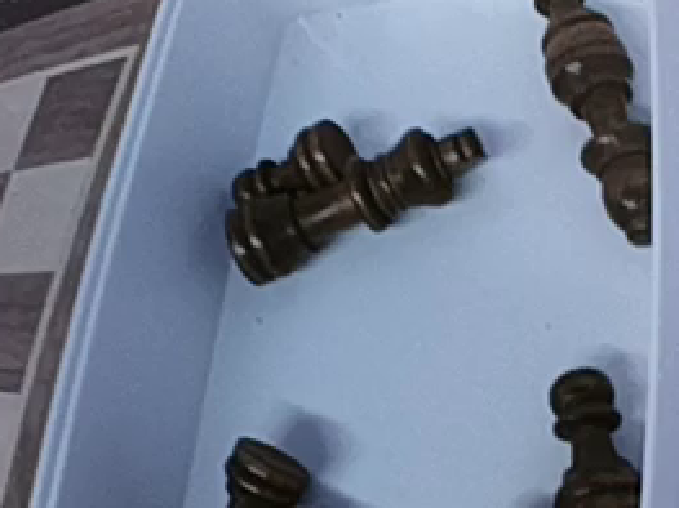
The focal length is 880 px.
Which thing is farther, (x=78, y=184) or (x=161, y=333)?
(x=78, y=184)

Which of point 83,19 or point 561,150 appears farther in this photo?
point 83,19

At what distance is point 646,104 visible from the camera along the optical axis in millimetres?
161

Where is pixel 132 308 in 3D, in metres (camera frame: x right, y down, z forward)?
(-0.041, 0.011, 0.171)

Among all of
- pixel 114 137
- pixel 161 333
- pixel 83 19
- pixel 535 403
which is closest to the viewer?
pixel 535 403

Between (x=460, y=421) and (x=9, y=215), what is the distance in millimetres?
127

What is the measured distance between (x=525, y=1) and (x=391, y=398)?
0.092 metres

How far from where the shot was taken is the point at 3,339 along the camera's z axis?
0.192m

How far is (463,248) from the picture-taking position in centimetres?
16.8

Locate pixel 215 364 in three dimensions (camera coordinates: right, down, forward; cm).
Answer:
(-2.7, 2.4, 18.6)

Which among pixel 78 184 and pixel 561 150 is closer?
pixel 561 150

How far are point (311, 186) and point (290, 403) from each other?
4.5cm

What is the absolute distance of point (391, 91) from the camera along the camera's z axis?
19.4 cm

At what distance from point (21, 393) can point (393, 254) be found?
0.281ft

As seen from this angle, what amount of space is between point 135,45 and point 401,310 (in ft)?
0.335

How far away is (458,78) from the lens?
0.187 m

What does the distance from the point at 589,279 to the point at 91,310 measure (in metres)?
0.094

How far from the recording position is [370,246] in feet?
0.587

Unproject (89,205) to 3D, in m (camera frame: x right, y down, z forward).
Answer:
(-0.057, -0.012, 0.196)

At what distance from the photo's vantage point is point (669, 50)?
0.147m

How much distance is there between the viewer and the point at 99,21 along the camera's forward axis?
230mm

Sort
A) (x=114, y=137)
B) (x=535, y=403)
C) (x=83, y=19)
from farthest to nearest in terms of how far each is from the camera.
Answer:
1. (x=83, y=19)
2. (x=114, y=137)
3. (x=535, y=403)

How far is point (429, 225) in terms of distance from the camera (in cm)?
17.4
